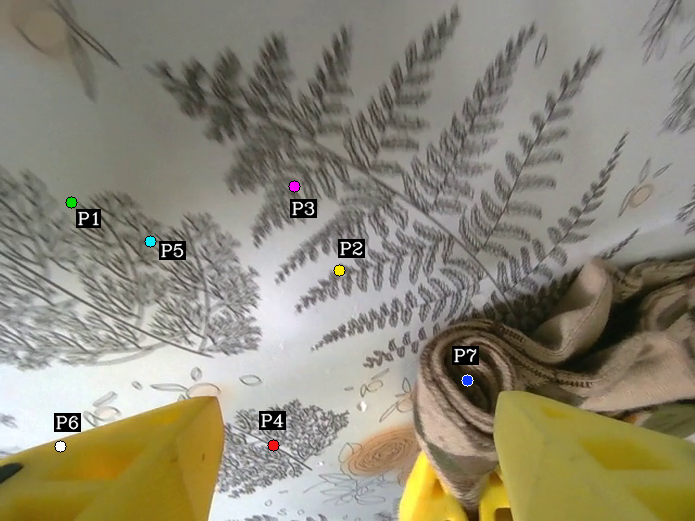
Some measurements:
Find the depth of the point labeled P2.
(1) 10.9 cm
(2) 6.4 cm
1
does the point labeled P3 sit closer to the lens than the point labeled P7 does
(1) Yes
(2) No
1
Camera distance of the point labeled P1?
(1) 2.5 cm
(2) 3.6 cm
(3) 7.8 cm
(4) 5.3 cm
3
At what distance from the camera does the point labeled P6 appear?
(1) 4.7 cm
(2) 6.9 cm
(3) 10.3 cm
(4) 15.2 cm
2
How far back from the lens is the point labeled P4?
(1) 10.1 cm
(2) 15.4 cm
2
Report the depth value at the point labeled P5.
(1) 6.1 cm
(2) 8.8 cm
2
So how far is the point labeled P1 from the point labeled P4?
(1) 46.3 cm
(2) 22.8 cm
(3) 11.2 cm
3
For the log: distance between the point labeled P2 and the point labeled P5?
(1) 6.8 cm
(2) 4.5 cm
2
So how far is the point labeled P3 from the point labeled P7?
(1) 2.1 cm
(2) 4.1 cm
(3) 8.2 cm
3
